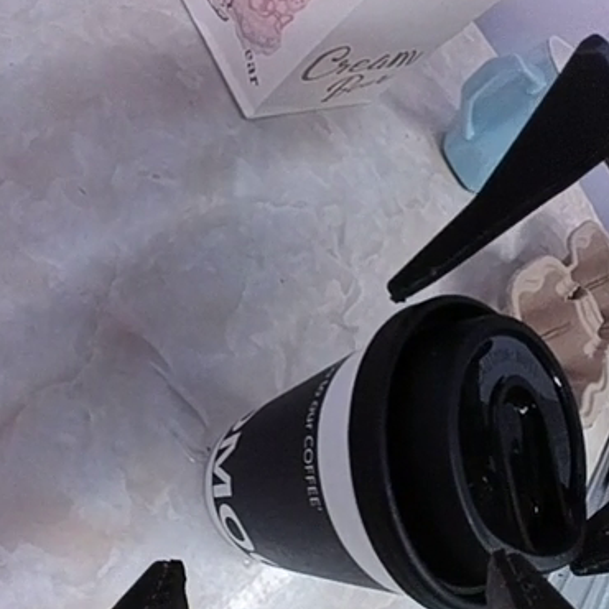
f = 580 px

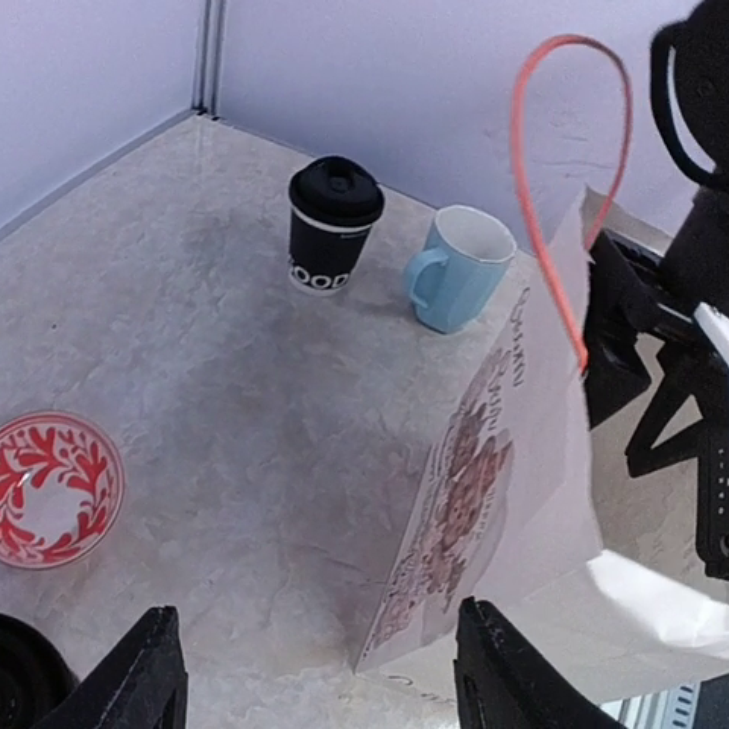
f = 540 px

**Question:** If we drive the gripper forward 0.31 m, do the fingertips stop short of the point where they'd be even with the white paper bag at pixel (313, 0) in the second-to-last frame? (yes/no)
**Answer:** No.

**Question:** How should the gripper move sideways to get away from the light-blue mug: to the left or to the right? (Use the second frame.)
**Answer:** Left.

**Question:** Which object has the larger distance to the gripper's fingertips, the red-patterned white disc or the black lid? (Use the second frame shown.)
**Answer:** The black lid.

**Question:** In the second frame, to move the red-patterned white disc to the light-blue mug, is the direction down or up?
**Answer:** Up.

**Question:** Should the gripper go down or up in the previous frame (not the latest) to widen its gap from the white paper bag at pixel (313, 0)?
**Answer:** Down.

